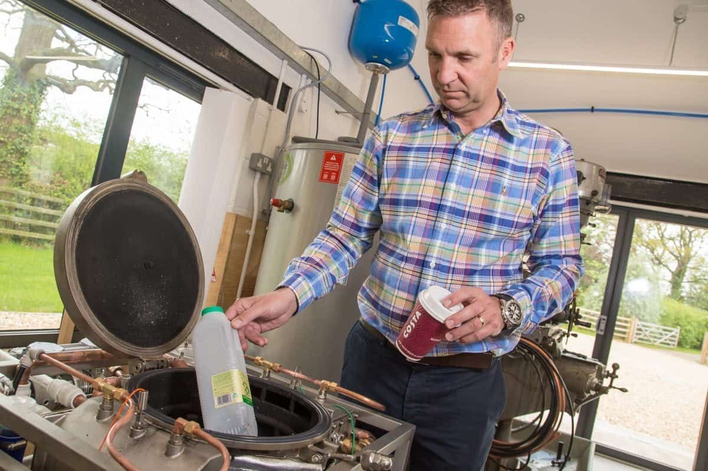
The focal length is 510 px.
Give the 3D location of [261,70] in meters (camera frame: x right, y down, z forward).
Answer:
(-0.43, -0.76, 2.38)

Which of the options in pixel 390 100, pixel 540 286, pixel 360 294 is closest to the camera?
pixel 540 286

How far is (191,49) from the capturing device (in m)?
1.99

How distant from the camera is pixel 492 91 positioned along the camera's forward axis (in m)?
1.17

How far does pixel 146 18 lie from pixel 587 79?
323 cm

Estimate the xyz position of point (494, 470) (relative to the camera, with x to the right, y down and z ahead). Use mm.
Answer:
(704, 1177, 2572)

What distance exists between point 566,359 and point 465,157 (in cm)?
170

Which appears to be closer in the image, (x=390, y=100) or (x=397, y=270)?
(x=397, y=270)

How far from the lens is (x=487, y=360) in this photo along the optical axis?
112cm

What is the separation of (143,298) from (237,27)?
1.57m

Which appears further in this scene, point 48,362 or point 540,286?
point 540,286

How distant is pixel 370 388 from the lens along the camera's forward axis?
3.89ft

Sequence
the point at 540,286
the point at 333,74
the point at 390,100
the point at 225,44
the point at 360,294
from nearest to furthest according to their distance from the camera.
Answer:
1. the point at 540,286
2. the point at 360,294
3. the point at 225,44
4. the point at 333,74
5. the point at 390,100

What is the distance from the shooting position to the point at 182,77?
219 centimetres

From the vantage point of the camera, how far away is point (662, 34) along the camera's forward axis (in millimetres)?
3414

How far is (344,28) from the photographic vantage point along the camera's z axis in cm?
286

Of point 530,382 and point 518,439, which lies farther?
point 518,439

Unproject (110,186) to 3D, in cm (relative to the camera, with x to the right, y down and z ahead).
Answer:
(-42, -8, 88)

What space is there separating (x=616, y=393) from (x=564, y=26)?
315 centimetres

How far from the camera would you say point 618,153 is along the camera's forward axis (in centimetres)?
407

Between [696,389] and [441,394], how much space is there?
4240 millimetres

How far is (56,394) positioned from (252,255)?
6.04 ft

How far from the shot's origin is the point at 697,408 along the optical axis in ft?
13.9
